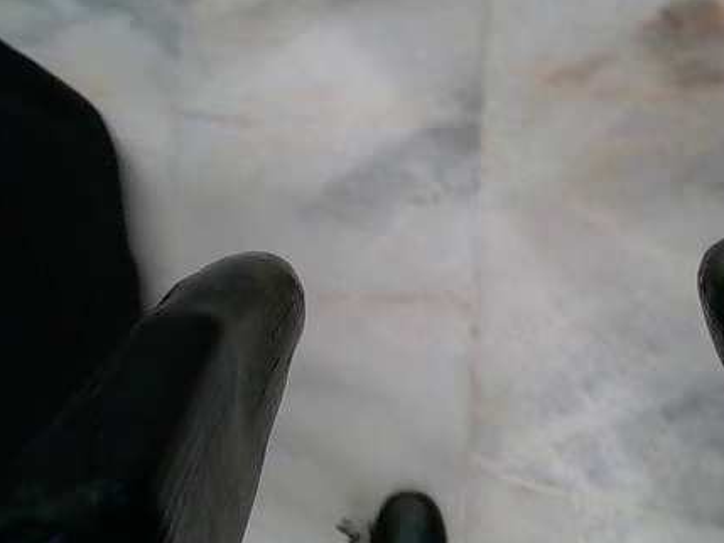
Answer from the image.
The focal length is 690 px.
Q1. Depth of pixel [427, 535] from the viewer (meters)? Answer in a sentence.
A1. Seen from the camera, pixel [427, 535] lies at a depth of 0.60 m.

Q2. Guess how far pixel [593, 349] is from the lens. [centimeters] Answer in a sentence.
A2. The range from the camera to pixel [593, 349] is 63 cm.

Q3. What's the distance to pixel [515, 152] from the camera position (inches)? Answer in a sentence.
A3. From the viewpoint of this photo, pixel [515, 152] is 27 in away.

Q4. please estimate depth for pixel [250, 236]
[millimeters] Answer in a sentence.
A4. From the lens, pixel [250, 236] is about 718 mm away.

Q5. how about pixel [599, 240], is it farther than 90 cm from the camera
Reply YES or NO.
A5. NO

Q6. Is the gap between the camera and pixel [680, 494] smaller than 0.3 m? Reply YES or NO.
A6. NO

